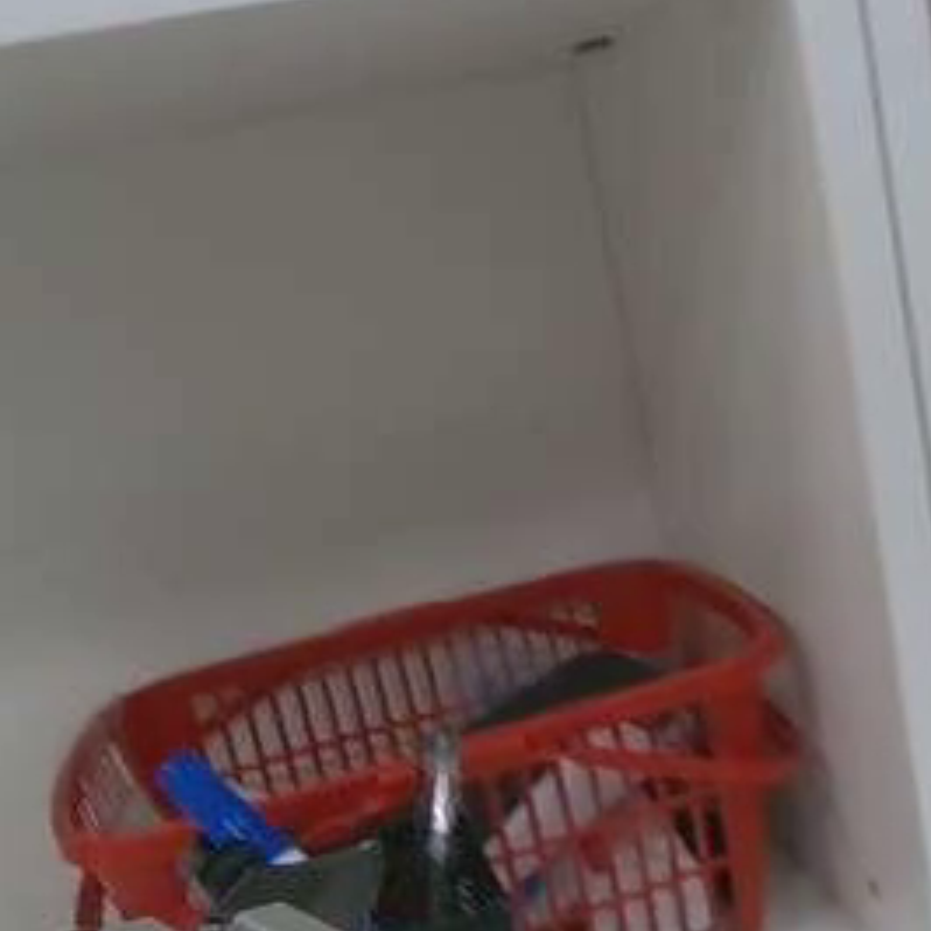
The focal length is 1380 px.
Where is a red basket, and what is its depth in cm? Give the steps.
Pixel: (624, 799)
Edges: (61, 775), (789, 775)
Apparent size = 789 - 61 = 728 px
Real size ~ 25.3 cm
Distance = focal length * real size / apparent size = 1380 * 25.3 / 728 = 48.0 cm
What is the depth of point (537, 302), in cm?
58.9
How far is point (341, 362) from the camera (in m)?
0.57
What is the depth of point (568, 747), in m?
0.43
